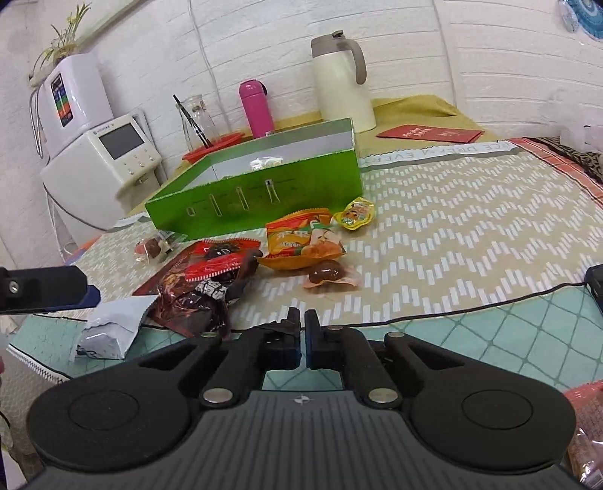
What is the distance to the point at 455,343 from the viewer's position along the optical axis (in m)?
0.138

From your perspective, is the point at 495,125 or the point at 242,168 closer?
the point at 242,168

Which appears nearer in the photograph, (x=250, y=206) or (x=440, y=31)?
(x=250, y=206)

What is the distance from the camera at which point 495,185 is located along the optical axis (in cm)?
26.1

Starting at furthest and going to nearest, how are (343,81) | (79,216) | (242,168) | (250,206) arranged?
(79,216)
(343,81)
(242,168)
(250,206)

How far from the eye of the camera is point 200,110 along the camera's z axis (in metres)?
0.643

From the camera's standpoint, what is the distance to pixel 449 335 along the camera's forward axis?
0.470 feet

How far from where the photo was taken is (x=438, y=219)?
0.243m

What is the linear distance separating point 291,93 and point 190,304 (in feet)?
2.223

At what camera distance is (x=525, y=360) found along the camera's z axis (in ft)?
0.359

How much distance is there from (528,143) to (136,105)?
121.6 centimetres

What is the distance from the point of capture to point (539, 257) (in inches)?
6.35

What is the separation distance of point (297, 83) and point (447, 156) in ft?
1.647

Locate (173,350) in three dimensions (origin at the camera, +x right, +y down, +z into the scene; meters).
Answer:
(-0.039, 0.032, 0.074)

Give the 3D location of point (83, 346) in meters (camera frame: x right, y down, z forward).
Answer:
(-0.207, 0.096, 0.192)

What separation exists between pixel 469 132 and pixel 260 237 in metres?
0.442

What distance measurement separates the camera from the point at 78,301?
9.9 centimetres

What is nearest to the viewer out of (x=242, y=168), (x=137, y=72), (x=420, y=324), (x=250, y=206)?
(x=420, y=324)

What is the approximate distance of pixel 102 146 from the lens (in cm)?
62.6

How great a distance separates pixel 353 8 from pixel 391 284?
73.5 centimetres

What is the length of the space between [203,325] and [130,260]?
0.827ft

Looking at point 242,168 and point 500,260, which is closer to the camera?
point 500,260

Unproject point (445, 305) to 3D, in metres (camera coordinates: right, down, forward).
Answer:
(0.093, 0.039, 0.163)
